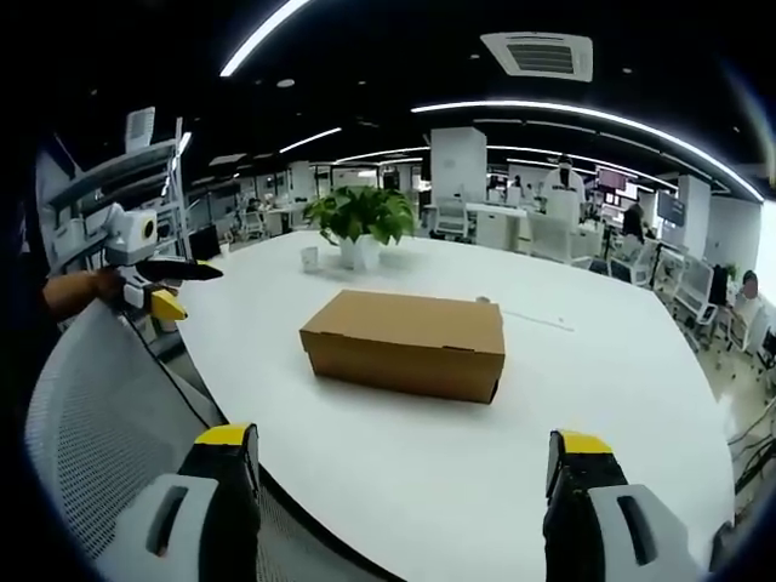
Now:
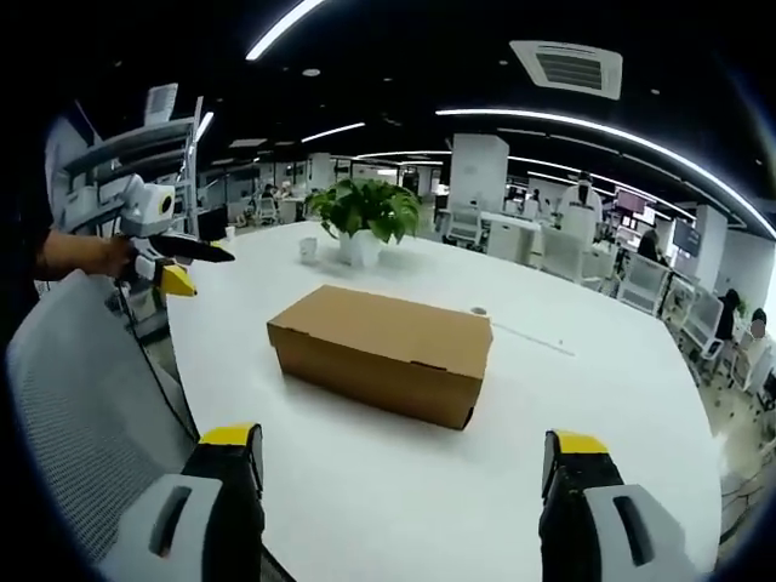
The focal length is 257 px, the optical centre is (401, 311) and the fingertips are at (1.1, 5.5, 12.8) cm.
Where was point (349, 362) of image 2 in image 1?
[380, 356]
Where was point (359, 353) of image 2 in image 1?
[392, 346]
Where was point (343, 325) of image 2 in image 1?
[373, 323]
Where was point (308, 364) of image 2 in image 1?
[340, 363]
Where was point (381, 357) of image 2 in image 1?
[413, 346]
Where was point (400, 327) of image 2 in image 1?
[423, 320]
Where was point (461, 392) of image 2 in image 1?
[486, 369]
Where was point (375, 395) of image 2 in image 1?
[407, 383]
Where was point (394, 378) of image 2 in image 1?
[426, 364]
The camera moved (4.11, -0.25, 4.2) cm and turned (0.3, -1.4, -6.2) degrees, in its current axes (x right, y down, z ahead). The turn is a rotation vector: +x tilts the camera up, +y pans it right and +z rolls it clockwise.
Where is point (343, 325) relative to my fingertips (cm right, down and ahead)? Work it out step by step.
In image 1: (373, 323)
Lens distortion: small
Corrected for the turn = (373, 323) rotated by (-0.3, 1.4, 6.2) degrees = (378, 322)
Disparity in x = 378 - 343 = 35 px
Pixels from centre = 378 - 401 = -23 px
Depth = (focal length * move right - pixels from centre * move ahead) / disparity = (257 * 4.11 - (-23) * 4.2) / 35 = (1056.27 - (-96.6)) / 35 = 1152.87 / 35 = 32.9 cm
Right of the camera = (x - centre x) * depth / focal length = (343 - 401) * 32.9 / 257 = -7.4 cm
Down from the camera = (y - centre y) * depth / focal length = (325 - 311) * 32.9 / 257 = 1.8 cm
Offset = (right, down, depth) - fingertips = (-7.4, 1.8, 32.9) - (1.1, 5.5, 12.8) = (-8.5, -3.7, 20.1) cm
Is that point where the fingertips would close? no
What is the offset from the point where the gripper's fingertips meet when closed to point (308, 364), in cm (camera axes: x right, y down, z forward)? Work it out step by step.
In image 1: (340, 363)
Lens distortion: too large to triangulate
Estimated depth ~ 34.0 cm
Right of the camera ~ -13.1 cm
Down from the camera ~ 7.4 cm
Offset = (right, down, depth) - fingertips = (-13.1, 7.4, 34.0) - (1.1, 5.5, 12.8) = (-14.2, 1.9, 21.2) cm
Is that point where the fingertips would close? no
